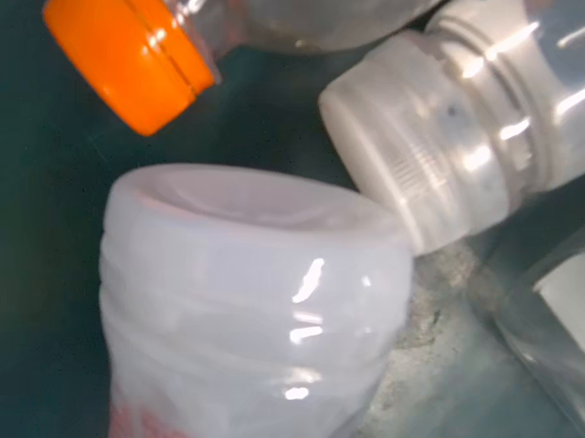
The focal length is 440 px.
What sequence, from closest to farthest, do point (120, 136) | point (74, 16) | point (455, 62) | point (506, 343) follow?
point (74, 16) < point (455, 62) < point (120, 136) < point (506, 343)

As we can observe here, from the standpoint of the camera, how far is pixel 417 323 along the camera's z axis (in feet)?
0.435

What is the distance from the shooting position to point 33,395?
11.8cm

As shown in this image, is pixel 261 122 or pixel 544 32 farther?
pixel 261 122

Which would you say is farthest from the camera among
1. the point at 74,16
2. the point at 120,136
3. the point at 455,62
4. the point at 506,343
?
the point at 506,343

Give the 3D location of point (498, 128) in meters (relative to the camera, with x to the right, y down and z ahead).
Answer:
(0.034, -0.015, 0.088)

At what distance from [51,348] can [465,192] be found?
111 millimetres

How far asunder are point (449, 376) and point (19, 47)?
14.5 centimetres

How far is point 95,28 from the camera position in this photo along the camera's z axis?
67mm

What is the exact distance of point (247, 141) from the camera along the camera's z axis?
117 mm

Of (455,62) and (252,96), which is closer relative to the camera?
(455,62)

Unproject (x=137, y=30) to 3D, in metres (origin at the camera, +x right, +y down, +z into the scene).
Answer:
(-0.025, -0.029, 0.067)

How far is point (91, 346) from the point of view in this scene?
119 millimetres

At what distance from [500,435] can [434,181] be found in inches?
3.50

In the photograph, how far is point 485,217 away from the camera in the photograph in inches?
3.66

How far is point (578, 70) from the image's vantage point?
0.287 ft

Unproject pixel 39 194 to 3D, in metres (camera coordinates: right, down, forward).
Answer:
(-0.071, -0.006, 0.109)

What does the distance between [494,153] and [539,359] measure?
0.201 ft

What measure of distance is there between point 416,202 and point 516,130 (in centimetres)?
2.0

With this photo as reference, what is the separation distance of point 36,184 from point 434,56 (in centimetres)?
9.9

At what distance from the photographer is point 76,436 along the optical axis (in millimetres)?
123

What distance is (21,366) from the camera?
116 mm

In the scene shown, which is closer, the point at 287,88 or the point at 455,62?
the point at 455,62
